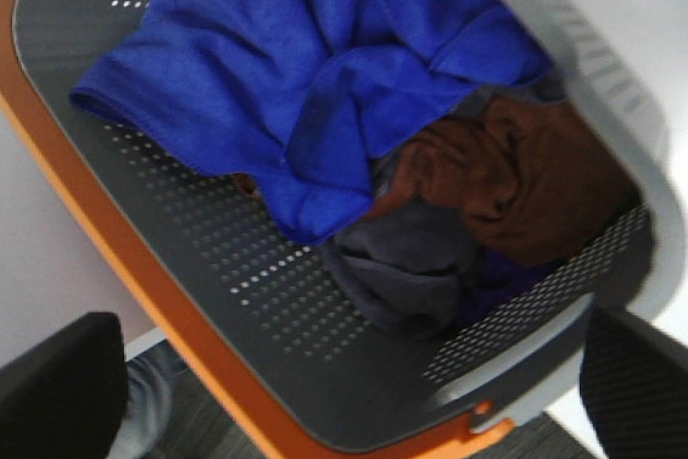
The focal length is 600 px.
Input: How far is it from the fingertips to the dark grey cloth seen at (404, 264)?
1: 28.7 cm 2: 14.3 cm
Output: 1: 28.7 cm
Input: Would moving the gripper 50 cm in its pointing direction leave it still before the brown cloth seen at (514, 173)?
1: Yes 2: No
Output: 2: No
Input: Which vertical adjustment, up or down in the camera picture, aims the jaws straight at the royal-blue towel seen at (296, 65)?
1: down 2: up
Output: 2: up
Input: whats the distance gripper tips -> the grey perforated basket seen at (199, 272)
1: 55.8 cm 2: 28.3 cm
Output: 2: 28.3 cm
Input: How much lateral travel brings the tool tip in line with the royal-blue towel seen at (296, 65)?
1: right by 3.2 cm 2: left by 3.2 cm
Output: 2: left by 3.2 cm
